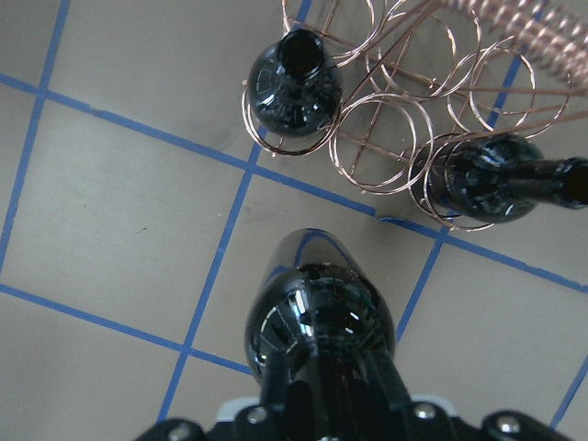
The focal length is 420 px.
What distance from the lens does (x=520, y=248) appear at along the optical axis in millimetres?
499

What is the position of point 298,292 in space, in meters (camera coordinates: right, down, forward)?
(-0.001, 0.033, 0.188)

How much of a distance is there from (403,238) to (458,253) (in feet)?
0.223

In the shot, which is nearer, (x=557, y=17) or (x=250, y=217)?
(x=557, y=17)

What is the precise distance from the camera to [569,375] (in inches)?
20.85

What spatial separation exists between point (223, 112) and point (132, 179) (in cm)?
13.0

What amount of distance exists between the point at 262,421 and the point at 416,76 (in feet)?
1.407

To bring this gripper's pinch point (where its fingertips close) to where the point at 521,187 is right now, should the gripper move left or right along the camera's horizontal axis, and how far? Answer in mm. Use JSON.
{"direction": "right", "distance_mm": 136}

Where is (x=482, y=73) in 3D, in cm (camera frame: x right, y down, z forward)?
(20.0, -15.7, 46.2)

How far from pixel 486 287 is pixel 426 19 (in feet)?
1.025

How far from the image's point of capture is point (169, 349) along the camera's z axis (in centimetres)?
52.6

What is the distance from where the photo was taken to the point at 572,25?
175 mm

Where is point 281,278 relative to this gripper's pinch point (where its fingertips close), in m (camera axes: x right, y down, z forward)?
(-0.019, -0.031, 0.043)

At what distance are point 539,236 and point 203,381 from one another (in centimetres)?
44.4

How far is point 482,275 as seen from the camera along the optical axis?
506 mm

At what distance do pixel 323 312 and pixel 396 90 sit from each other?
353 millimetres

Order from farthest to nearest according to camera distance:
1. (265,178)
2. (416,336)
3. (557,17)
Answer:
(416,336)
(265,178)
(557,17)

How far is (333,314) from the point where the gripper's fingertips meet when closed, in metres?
0.027

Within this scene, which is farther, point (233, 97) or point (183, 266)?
point (183, 266)

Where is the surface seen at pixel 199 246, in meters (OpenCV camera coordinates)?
(-0.118, 0.034, 0.501)

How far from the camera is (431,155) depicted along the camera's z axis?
0.371 metres

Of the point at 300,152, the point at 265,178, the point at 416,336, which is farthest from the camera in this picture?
the point at 416,336

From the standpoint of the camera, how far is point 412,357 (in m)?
0.526

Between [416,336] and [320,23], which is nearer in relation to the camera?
[320,23]

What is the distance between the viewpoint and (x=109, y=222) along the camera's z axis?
0.496 metres

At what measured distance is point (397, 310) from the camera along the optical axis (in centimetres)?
51.4

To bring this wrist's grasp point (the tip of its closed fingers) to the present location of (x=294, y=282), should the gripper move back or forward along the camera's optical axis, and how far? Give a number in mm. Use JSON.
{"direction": "forward", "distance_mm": 34}
